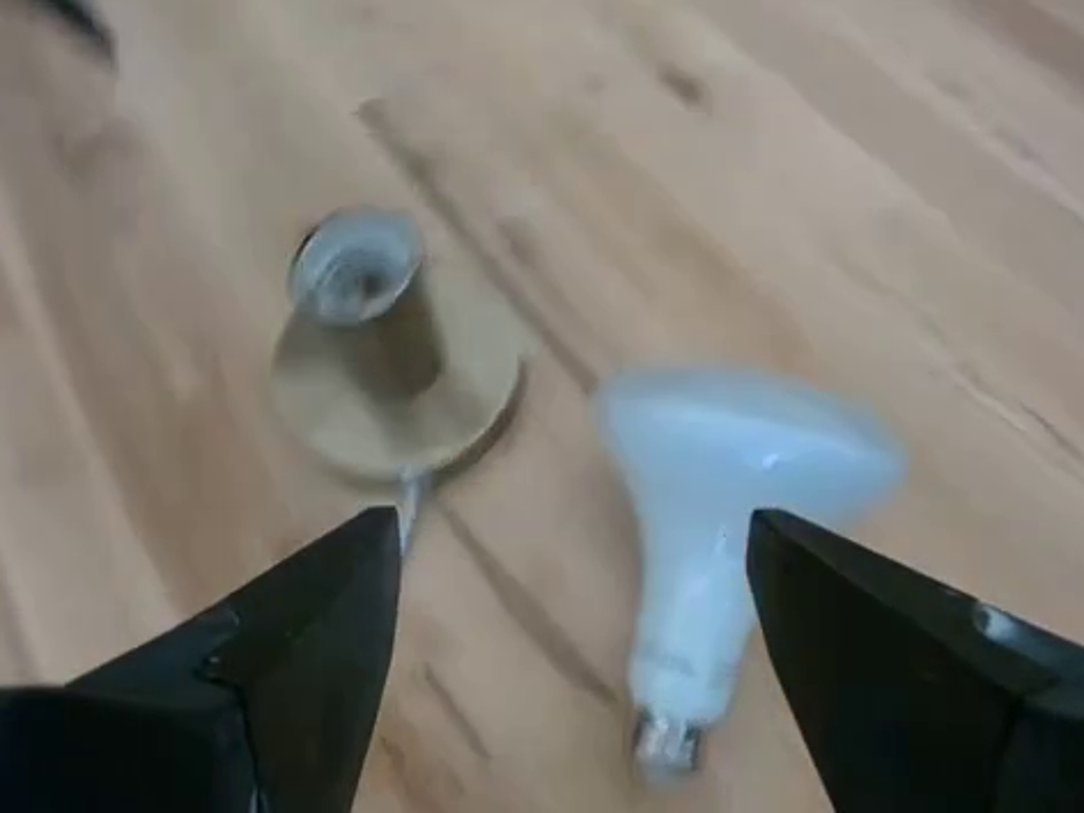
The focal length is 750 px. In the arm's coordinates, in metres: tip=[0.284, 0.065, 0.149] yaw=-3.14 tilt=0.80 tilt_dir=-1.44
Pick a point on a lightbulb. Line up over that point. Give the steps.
Lightbulb: pixel (731, 442)
Going straight down, the gripper lands at: (605, 658)
Error right in the image ≈ 0.036 m
Error up in the image ≈ 0.046 m
Image right, in the arm's axes = (cos(yaw), sin(yaw)) = (cos(-3.14), sin(-3.14)) = (-1.000, -0.002)
Image up, in the arm's axes = (-sin(yaw), cos(yaw)) = (0.002, -1.000)
Move = error right × image right + error up × image up = 0.036 × (-1.000, -0.002) + 0.046 × (0.002, -1.000) = (-0.036, -0.046) m
Target = tip + move = (0.284, 0.065) + (-0.036, -0.046) = (0.248, 0.019) m
Length of the move = √((-0.036)² + (-0.046)²) = 0.058 m
Lined up to begin with (within 0.02 m)? 0.058 ≥ 0.02, so no
